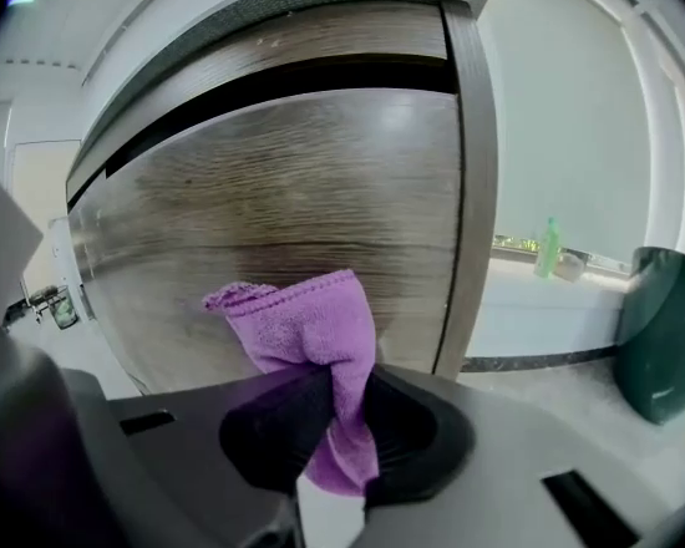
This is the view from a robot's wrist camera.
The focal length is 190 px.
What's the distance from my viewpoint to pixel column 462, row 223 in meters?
around 0.085 metres
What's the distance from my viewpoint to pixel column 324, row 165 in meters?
around 0.082 metres
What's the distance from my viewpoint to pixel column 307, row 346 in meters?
around 0.096 metres
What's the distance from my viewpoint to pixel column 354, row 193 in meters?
around 0.086 metres
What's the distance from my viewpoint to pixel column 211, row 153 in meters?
around 0.082 metres
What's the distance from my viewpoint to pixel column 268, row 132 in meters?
around 0.077 metres
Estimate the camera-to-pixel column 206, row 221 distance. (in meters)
around 0.096 metres
